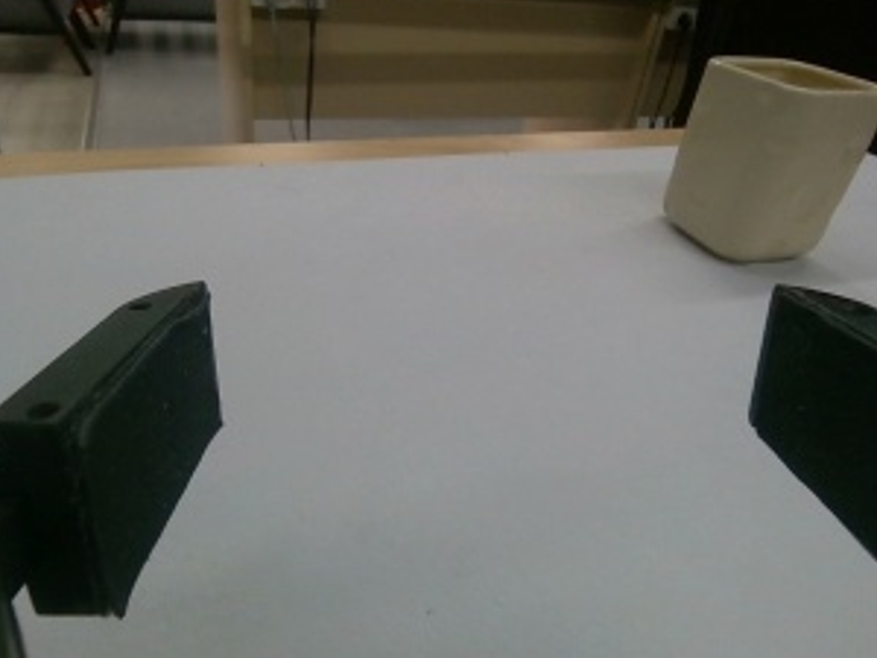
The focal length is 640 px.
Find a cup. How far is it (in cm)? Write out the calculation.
Pixel: (784, 118)
Edge pixels: (684, 132), (845, 185)
Size in pixels = sqrt((845 - 684)^2 + (185 - 132)^2) = 169 px
True size: about 9.8 cm
Distance = focal length * true size / size in pixels = 640 * 9.8 / 169 = 37.1 cm
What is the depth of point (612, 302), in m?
0.35
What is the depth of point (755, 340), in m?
0.33
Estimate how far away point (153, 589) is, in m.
0.19
